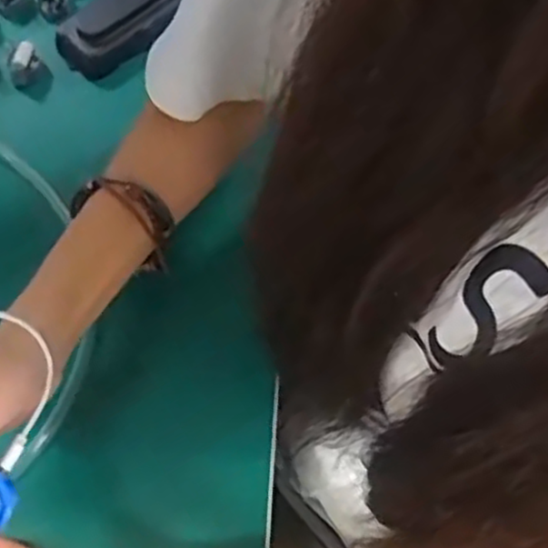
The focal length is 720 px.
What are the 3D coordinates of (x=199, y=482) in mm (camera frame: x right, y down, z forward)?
(-47, 130, 438)

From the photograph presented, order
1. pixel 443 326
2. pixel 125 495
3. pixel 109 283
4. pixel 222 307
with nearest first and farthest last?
pixel 443 326 → pixel 109 283 → pixel 125 495 → pixel 222 307

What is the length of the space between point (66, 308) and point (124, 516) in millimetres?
145

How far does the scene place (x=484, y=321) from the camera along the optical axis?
0.280 m

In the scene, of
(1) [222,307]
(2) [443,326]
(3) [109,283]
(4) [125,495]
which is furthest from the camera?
(1) [222,307]

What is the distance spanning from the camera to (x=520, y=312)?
10.43 inches

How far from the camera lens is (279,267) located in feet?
1.494

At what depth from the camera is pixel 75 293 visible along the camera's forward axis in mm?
362

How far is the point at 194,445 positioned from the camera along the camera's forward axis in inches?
17.59

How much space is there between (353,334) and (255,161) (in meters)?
0.130

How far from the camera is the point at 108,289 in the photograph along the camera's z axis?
38.9 centimetres

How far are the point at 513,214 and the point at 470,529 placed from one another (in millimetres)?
157

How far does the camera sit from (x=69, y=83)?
1.786 feet

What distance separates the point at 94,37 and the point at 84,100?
46 mm

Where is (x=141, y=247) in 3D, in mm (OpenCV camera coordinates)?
(-76, -14, 409)

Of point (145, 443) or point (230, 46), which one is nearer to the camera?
point (230, 46)

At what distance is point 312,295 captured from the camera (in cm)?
44.3

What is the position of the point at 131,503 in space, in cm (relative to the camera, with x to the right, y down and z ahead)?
(-8.7, 14.1, 42.3)

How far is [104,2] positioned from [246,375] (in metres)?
0.300

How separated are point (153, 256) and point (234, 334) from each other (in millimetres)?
77

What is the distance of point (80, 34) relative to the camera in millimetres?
541

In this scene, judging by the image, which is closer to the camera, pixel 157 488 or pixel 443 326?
pixel 443 326
